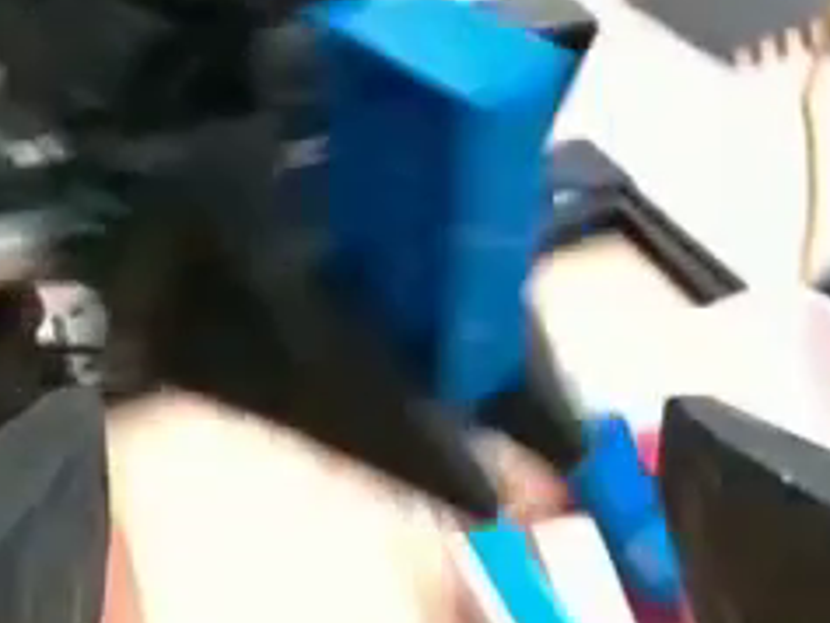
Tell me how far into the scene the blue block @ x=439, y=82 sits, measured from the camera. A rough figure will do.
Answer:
Around 18 cm
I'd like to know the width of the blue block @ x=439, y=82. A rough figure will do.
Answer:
Around 4 cm
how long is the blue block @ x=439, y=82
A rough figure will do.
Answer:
Around 6 cm
